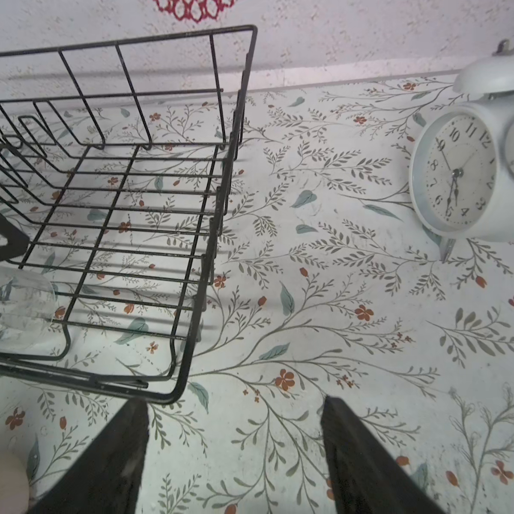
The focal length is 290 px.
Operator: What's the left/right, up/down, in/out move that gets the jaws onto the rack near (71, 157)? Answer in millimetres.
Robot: 237 millimetres to the left, 10 millimetres up, 378 millimetres forward
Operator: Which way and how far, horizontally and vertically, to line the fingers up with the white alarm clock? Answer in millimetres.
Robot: 179 millimetres to the right, 55 millimetres up
